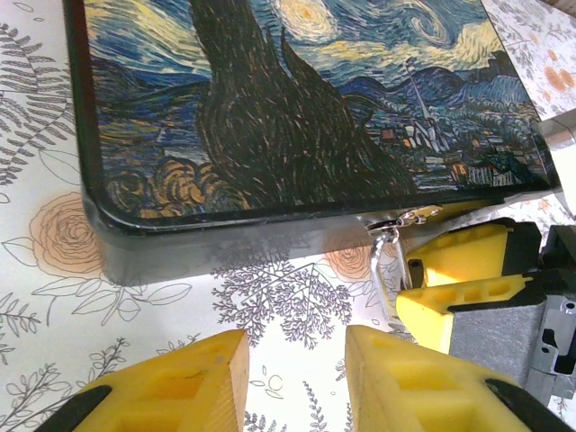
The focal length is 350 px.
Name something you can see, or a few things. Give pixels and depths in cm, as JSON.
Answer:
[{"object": "shackle", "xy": [387, 271], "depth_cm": 22.8}, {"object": "box", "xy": [271, 108], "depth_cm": 12.4}]

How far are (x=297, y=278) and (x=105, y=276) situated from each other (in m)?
0.097

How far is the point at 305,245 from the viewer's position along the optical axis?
16.7 centimetres

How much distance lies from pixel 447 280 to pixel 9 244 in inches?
9.01

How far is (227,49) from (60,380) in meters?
0.143

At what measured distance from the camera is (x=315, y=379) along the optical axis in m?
0.183

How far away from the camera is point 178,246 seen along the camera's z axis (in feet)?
0.368

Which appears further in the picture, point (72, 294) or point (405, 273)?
point (405, 273)

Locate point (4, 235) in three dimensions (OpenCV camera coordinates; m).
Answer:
(-0.122, 0.008, 0.147)

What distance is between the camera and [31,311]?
142 mm

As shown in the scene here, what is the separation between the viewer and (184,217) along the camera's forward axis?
98 mm

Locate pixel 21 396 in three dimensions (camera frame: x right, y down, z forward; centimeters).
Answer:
(-10.2, 6.8, 13.2)

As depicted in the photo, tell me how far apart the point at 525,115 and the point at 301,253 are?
0.152 meters

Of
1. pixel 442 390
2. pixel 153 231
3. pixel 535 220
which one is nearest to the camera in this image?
pixel 442 390

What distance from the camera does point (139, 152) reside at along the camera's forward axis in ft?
0.324

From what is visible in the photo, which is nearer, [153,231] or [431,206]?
[153,231]

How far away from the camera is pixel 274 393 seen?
17.2 centimetres

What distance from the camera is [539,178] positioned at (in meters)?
0.183
